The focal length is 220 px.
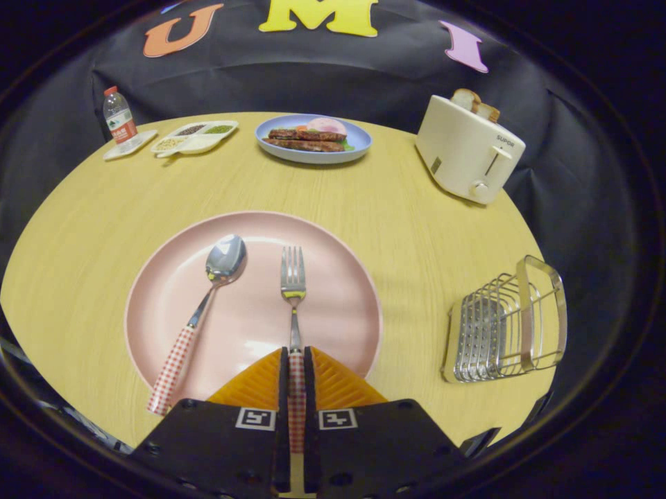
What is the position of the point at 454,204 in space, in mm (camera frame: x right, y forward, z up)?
(203, 325, 85)

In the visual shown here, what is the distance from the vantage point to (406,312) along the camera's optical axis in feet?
0.633

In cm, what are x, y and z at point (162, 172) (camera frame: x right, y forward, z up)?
(-27.0, 26.3, 15.0)

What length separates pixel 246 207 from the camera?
237 mm

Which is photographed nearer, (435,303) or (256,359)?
(256,359)

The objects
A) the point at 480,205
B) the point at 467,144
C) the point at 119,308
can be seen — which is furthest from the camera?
the point at 480,205

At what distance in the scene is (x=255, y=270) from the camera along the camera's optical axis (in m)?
0.183

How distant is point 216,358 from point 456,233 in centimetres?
32.4

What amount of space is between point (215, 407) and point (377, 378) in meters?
0.133

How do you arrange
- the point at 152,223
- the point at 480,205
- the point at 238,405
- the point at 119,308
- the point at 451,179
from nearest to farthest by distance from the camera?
the point at 238,405, the point at 119,308, the point at 152,223, the point at 451,179, the point at 480,205

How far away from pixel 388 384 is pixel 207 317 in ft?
0.526

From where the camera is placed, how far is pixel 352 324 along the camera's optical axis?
0.167 metres

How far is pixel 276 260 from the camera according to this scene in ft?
0.632

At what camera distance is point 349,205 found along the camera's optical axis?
0.269 metres

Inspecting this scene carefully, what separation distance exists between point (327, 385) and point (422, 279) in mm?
167

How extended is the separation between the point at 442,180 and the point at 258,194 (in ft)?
0.949

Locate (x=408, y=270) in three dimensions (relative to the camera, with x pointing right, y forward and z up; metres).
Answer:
(0.080, 0.224, -0.025)

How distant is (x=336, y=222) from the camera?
247mm

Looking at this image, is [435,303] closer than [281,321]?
No

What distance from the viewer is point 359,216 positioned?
260 mm

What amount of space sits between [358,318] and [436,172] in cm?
31.4

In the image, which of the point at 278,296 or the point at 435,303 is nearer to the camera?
the point at 278,296

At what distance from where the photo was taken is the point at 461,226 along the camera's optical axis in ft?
0.968
